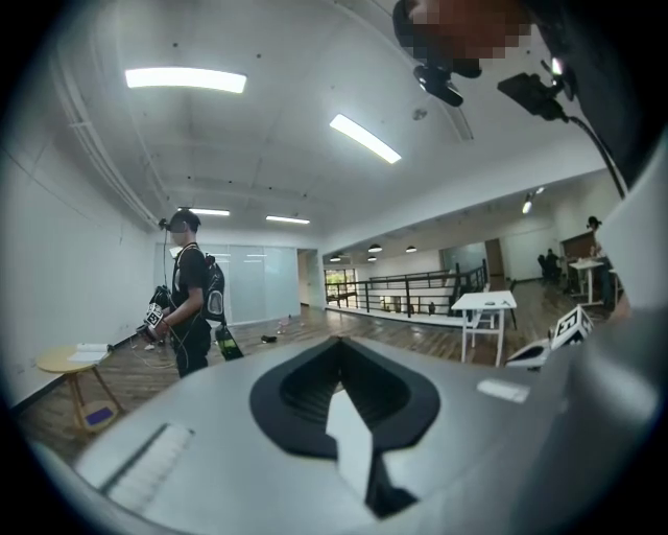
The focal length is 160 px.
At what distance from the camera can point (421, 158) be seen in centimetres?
264.0

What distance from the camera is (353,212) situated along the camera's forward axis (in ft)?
14.269

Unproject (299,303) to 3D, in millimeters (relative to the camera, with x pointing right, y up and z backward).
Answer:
(-1159, -1266, -4811)

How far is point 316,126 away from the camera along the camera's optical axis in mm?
2131

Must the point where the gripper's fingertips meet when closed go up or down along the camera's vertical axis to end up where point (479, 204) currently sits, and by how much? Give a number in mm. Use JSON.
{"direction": "up", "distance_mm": 1016}

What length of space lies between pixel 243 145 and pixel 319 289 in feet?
14.376

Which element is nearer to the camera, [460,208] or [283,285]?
[460,208]

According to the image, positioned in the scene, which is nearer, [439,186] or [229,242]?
[439,186]

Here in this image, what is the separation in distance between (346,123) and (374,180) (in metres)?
2.545

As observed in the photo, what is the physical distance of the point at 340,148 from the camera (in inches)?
105.24

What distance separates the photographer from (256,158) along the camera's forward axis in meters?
2.590

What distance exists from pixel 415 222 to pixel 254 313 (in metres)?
4.564

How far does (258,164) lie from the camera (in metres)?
2.768

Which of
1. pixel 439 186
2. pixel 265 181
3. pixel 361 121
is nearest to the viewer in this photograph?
pixel 361 121

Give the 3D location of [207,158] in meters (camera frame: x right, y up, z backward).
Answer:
(-2.472, 2.016, -2.206)

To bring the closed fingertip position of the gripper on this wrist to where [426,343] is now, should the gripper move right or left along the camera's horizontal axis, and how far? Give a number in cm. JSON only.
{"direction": "right", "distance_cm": 133.1}

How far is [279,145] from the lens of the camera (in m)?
2.414

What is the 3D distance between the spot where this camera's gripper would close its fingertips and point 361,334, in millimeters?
2979

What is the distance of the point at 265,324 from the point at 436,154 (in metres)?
5.414

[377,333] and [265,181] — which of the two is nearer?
[377,333]

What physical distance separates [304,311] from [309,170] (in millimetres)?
4257

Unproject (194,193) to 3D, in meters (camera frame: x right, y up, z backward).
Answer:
(-3.420, 1.681, -2.899)

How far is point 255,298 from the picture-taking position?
13.332 ft

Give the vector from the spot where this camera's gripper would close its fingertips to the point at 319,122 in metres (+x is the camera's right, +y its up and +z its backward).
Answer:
(-0.267, 2.314, -1.942)

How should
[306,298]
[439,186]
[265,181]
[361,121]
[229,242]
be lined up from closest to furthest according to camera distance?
[361,121]
[439,186]
[265,181]
[229,242]
[306,298]

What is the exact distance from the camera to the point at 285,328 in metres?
3.375

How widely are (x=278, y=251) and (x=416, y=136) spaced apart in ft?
14.734
